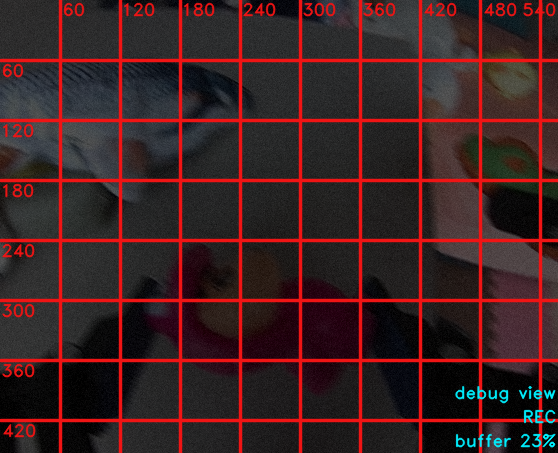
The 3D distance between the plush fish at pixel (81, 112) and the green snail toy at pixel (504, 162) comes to 19.5 centimeters.
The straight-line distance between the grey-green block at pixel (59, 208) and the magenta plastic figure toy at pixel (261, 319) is 12.6 centimeters.
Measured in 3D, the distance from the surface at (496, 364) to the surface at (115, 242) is 107.8 centimeters.
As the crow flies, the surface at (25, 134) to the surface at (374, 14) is 107.8 centimeters.
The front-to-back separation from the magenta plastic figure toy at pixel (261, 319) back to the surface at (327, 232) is 9.9 centimeters.
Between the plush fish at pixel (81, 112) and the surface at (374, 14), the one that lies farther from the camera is the surface at (374, 14).
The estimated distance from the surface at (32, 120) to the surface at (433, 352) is 17.8 centimeters.
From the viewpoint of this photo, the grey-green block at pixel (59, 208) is 15.0 centimeters away.
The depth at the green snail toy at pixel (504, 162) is 13.0 centimeters.
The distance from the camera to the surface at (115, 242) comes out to 17.4 centimeters.
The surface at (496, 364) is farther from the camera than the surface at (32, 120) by 71.2 centimeters.
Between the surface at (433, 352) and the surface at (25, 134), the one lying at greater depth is the surface at (25, 134).
